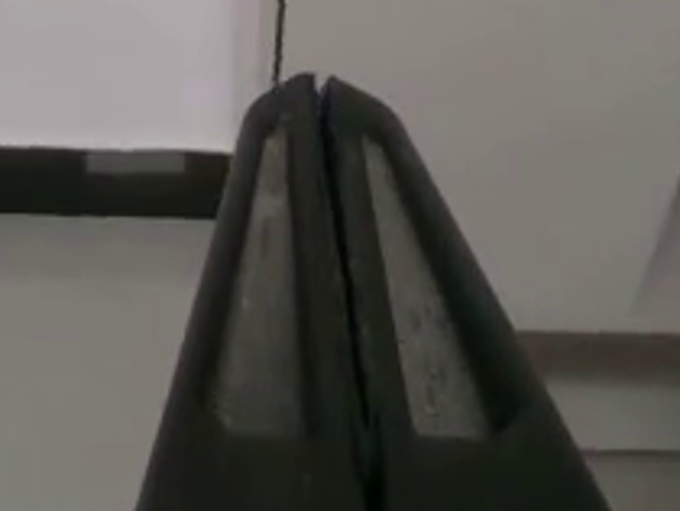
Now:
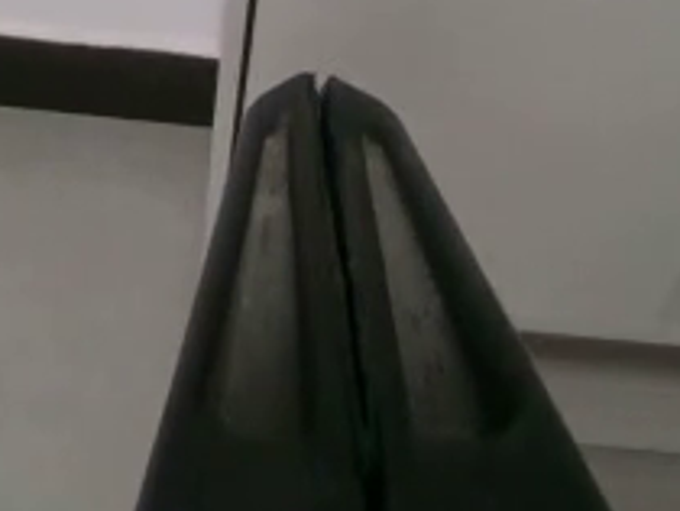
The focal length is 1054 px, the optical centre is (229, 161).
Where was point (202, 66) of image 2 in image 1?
[218, 161]
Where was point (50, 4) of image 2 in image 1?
[84, 115]
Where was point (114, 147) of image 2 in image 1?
[147, 236]
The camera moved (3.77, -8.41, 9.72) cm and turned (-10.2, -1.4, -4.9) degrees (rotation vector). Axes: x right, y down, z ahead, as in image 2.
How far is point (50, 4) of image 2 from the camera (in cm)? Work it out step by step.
Match in image 1: (84, 115)
Lens distortion: small
Without the rotation = (84, 115) rotated by (10.2, 1.4, 4.9) degrees = (120, -87)
Shift in y = -87 - 4 = -91 px
Pixels from centre = -87 - 161 = -248 px
Depth = (focal length * move down - pixels from centre * move ahead) / shift = (1054 * (-8.41) - (-248) * 9.72) / (-91) = (-8864.14 - (-2410.56)) / (-91) = -6453.58 / (-91) = 70.9 cm
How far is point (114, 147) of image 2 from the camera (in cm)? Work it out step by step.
Match in image 1: (147, 236)
Lens distortion: small
Without the rotation = (147, 236) rotated by (10.2, 1.4, 4.9) degrees = (175, 42)
Shift in y = 42 - 147 = -105 px
Pixels from centre = 42 - 161 = -119 px
Depth = (focal length * move down - pixels from centre * move ahead) / shift = (1054 * (-8.41) - (-119) * 9.72) / (-105) = (-8864.14 - (-1156.68)) / (-105) = -7707.46 / (-105) = 73.4 cm
